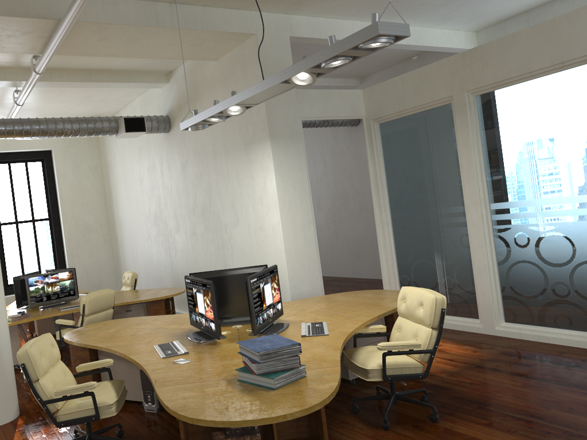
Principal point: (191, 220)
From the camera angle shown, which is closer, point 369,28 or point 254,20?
point 369,28

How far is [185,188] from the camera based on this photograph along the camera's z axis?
8889 millimetres

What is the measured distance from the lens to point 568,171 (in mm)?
5277

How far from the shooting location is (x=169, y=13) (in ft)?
19.9

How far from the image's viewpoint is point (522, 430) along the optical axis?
371cm

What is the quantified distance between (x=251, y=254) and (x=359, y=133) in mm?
5531

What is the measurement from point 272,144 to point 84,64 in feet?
10.8

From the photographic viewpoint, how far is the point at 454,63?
20.2 ft

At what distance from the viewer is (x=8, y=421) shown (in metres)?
5.25

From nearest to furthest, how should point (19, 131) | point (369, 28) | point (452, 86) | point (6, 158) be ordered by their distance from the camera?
point (369, 28), point (452, 86), point (19, 131), point (6, 158)

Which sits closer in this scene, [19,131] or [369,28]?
[369,28]

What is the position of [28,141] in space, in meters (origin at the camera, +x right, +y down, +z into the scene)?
(-3.84, -1.86, 11.97)

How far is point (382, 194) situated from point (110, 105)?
5927mm

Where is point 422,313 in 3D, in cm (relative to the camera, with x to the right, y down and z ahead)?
(186, 76, 410)

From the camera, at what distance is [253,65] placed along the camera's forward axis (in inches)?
266

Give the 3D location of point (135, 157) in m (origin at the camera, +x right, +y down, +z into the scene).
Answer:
(-1.19, -1.31, 10.75)

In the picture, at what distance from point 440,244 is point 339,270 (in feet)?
18.9

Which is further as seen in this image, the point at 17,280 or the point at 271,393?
the point at 17,280

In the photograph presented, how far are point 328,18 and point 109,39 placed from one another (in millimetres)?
3207

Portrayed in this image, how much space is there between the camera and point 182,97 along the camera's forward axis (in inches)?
339

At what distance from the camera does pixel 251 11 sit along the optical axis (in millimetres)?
6609

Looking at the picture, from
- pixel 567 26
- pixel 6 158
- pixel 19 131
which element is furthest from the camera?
pixel 6 158

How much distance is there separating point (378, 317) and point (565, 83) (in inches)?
124
